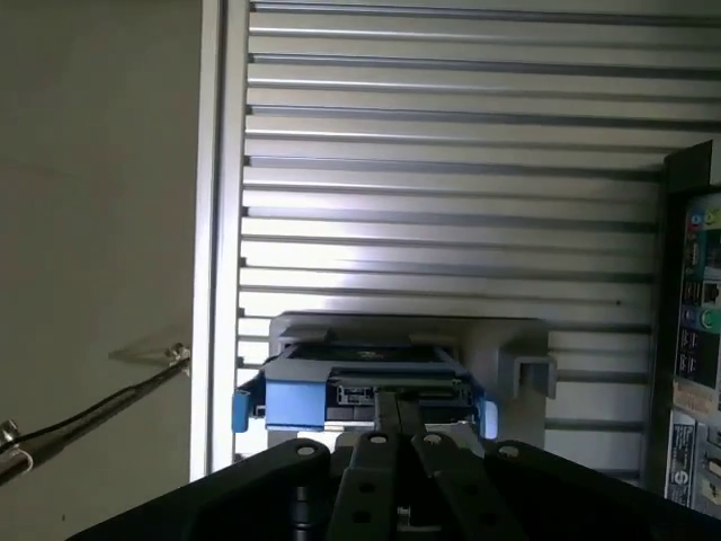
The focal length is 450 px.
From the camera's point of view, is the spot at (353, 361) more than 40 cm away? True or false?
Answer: False
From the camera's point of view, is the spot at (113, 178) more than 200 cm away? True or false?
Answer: False
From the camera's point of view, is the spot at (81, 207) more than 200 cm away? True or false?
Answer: False
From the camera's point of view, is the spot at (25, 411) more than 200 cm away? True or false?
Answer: False
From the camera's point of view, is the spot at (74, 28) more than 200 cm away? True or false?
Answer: False
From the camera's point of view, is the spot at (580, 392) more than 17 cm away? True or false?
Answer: True
